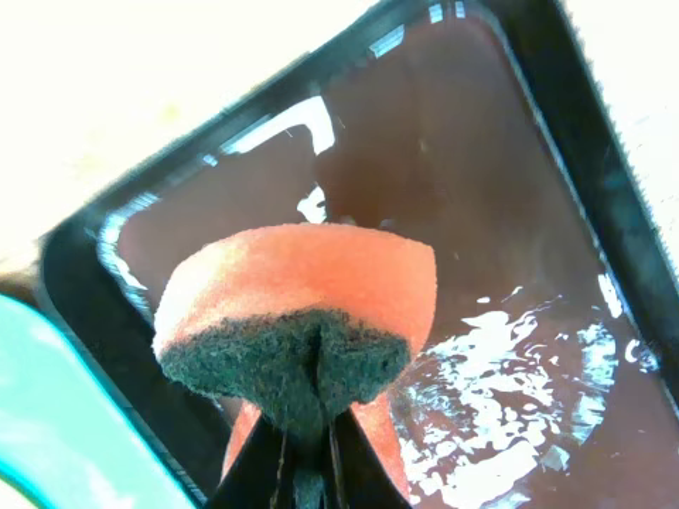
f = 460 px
Input: The brown black-rimmed tray at pixel column 536, row 198 is how far from the camera in mm?
Output: 170 mm.
Input: Give me the depth of point column 126, row 28. (Unit: mm)
Output: 168 mm.
Input: How far does the orange sponge at pixel column 302, row 318 lie from the point of view of this shot in mm?
Output: 79 mm.
Input: how far is it point column 275, row 72 to the brown black-rimmed tray at pixel column 536, row 198
(Unit: mm)
Output: 106 mm.
Input: point column 61, row 407 further from lens than point column 130, row 94
Answer yes or no.
Output: Yes.
Input: Give the depth of point column 634, row 443 relative to the camera. (Unit: mm)
Output: 198 mm.
Input: Depth check: is point column 275, row 72 in front of point column 661, row 446 from the camera's point of view? Answer yes or no.
Output: Yes.
